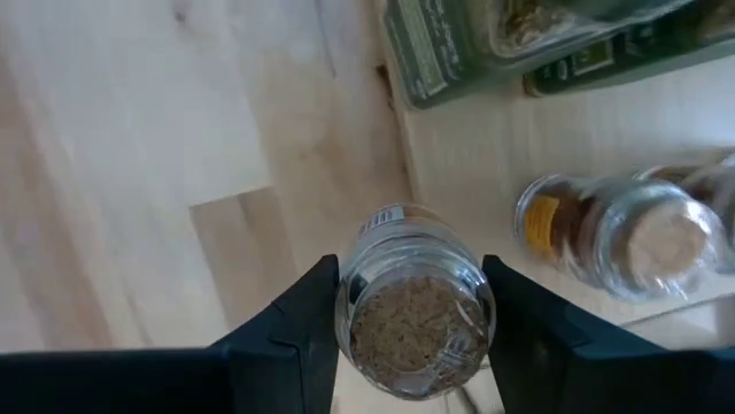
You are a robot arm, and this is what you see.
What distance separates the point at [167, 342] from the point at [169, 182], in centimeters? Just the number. 8.5
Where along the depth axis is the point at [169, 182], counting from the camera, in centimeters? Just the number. 18.7
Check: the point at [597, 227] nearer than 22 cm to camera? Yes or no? Yes.
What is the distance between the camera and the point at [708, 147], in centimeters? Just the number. 17.3
